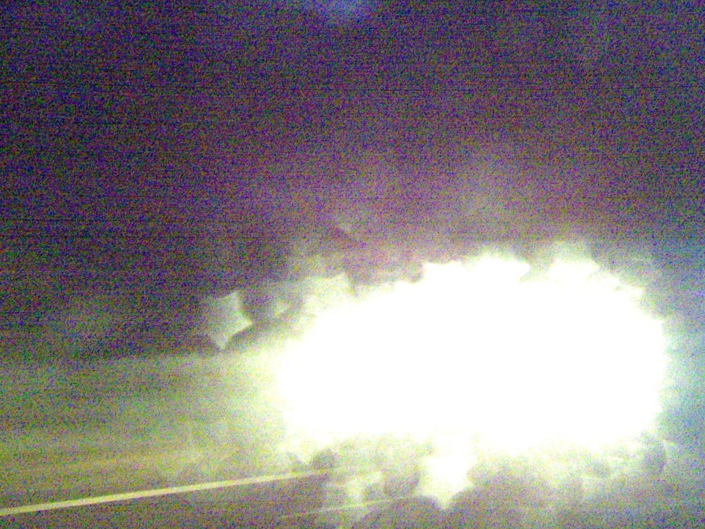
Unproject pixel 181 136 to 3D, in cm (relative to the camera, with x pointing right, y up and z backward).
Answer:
(-335, 244, -1399)

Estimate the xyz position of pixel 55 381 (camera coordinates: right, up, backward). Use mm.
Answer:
(-3424, -1314, -8287)

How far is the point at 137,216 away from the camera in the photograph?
38.2 ft

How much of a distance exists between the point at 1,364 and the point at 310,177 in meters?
6.98

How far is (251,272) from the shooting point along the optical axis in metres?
11.3

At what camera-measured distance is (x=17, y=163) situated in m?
12.2

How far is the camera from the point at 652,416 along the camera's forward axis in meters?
4.18

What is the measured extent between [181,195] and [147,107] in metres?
1.53

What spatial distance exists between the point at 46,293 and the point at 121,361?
1.82 metres

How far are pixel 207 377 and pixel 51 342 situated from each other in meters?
2.03

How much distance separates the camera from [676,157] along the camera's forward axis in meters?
20.2

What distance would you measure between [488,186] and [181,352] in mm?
8714

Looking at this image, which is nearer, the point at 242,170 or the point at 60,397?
the point at 60,397

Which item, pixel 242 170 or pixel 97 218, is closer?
pixel 97 218

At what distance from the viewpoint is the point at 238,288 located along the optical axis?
10.9m

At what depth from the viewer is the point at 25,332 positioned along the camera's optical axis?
8.97 meters

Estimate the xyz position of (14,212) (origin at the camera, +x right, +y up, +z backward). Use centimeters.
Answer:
(-515, 75, -1112)

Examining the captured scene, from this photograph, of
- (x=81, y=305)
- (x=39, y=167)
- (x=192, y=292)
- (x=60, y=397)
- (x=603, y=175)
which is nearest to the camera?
(x=60, y=397)

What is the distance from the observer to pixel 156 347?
926cm

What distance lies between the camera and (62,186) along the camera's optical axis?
37.8 feet

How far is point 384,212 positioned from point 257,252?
2.85 m

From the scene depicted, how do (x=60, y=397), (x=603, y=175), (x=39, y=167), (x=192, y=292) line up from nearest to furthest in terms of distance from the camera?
(x=60, y=397)
(x=192, y=292)
(x=39, y=167)
(x=603, y=175)

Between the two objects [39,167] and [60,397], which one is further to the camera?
[39,167]
